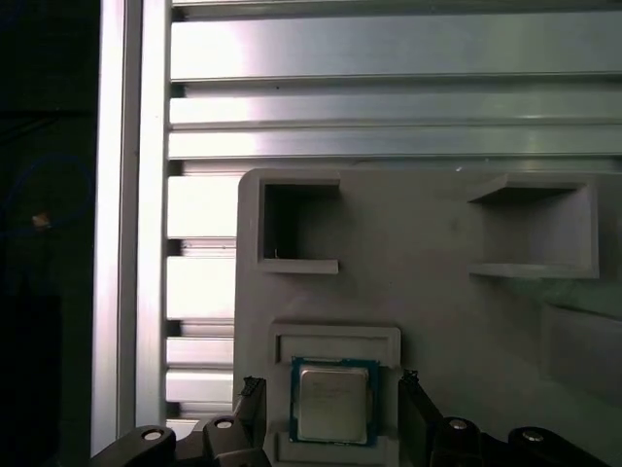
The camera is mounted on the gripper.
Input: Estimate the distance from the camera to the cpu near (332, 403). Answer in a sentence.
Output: The cpu near (332, 403) is at a depth of 16.4 cm.
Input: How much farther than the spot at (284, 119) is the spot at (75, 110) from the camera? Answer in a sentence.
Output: Along the optical axis, the spot at (75, 110) is offset behind the spot at (284, 119) by 86.8 cm.
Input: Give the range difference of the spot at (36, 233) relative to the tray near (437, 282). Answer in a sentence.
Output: The distance from the camera to the spot at (36, 233) exceeds that to the tray near (437, 282) by 88.9 cm.
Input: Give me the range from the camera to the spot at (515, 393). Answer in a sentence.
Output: The spot at (515, 393) lies at roughly 17.6 cm from the camera.
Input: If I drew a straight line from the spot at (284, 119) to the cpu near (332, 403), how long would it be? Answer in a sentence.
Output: From the spot at (284, 119) to the cpu near (332, 403) it is 13.5 cm.
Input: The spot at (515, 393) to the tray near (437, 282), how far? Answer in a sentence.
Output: In the real scene, the spot at (515, 393) and the tray near (437, 282) are separated by 6.2 cm, point to point.
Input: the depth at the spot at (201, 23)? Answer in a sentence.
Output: The depth of the spot at (201, 23) is 19.4 cm.
